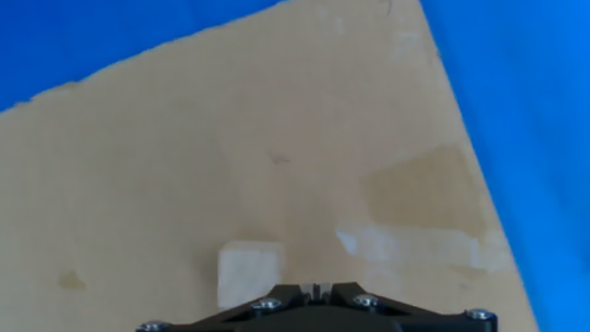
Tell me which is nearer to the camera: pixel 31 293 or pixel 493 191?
pixel 493 191

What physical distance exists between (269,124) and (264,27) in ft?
0.181

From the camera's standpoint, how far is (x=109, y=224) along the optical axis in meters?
0.327

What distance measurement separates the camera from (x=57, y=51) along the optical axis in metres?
0.330

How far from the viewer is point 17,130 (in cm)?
33.1

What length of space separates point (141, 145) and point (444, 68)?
0.179 metres

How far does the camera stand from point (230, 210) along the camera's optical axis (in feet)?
1.052

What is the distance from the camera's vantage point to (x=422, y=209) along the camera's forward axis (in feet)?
1.025

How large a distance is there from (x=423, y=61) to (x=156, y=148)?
0.526 feet

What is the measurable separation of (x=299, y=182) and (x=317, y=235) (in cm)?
3.2

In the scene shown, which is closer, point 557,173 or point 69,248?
point 557,173

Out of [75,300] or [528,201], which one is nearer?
[528,201]

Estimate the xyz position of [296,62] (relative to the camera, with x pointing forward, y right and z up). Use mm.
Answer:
(316, 1, 59)

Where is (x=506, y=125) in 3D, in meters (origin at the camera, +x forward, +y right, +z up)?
(0.310, 0.120, 0.023)

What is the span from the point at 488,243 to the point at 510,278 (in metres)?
0.023

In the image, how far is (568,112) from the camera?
12.10 inches

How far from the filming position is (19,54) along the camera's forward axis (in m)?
0.332

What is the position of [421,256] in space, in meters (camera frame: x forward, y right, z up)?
(0.313, 0.071, -0.051)

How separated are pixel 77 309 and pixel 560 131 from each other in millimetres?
294

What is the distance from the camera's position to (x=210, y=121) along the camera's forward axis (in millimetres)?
321

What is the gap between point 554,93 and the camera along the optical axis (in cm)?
30.7
